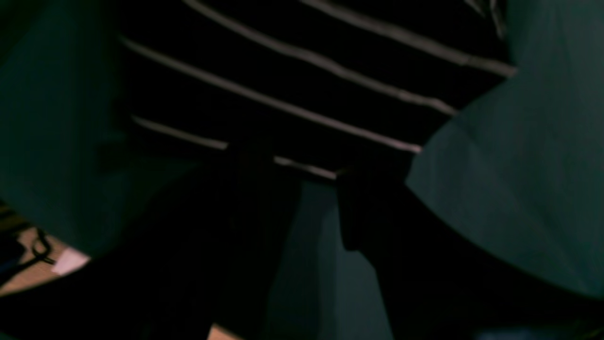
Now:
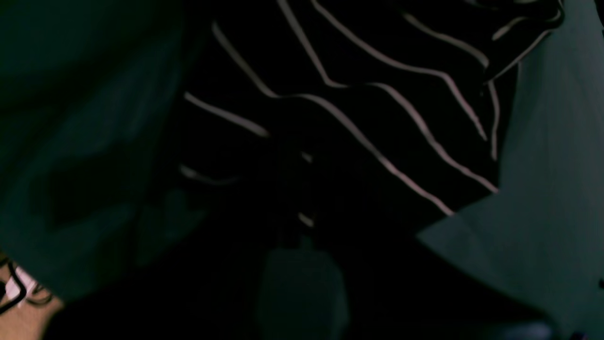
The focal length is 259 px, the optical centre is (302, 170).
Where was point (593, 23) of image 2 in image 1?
out of view
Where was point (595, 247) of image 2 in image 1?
out of view
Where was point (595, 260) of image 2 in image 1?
out of view
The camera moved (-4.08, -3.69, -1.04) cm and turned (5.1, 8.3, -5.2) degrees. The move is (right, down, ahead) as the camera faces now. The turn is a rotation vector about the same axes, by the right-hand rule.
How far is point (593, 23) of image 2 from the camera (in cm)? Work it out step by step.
In image 1: out of view, so can't triangulate
Depth by eye ~ 23.2 cm
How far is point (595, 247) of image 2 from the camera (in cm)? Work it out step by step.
In image 1: out of view, so can't triangulate
Depth by eye ~ 26.0 cm
